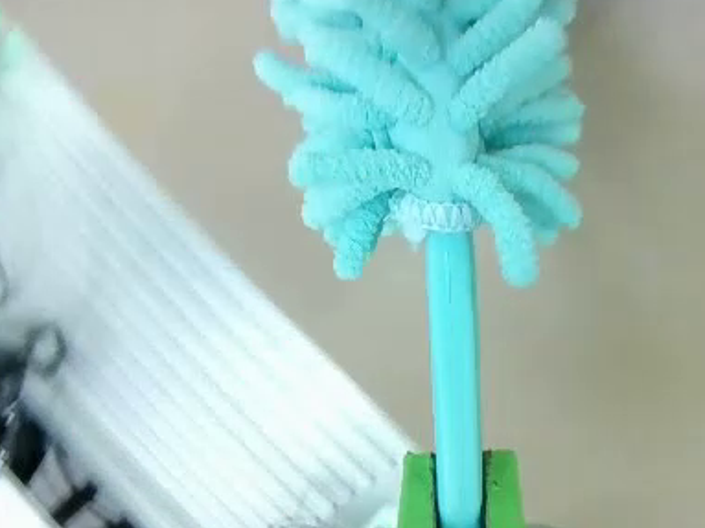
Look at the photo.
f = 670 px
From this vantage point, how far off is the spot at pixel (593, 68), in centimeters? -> 27.0
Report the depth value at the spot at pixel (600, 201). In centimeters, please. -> 28.7
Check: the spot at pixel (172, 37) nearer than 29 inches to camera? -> yes
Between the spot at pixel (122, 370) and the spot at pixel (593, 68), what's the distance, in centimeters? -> 55.8
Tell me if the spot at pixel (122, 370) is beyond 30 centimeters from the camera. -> yes
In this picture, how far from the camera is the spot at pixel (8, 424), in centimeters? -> 66.3
